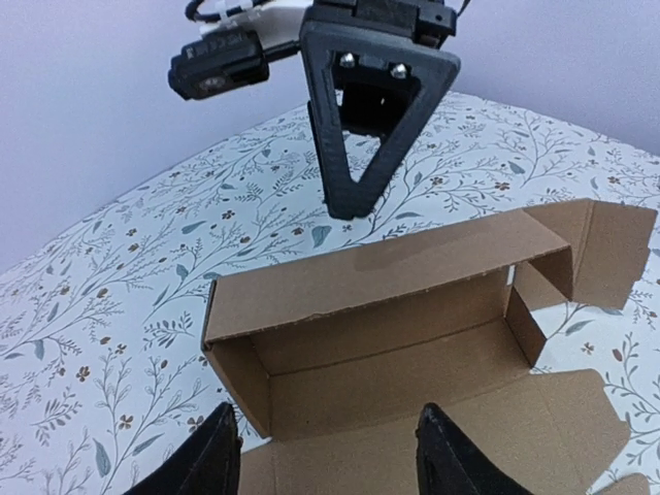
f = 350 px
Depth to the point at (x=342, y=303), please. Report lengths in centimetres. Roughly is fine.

15 cm

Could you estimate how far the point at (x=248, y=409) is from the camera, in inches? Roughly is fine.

7 in

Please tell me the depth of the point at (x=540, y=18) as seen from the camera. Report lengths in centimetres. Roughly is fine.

44 cm

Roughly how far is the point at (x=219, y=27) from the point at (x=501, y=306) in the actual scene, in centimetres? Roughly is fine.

25 cm

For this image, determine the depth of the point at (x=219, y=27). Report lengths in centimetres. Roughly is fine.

16 cm

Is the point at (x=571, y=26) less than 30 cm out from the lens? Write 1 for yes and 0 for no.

0

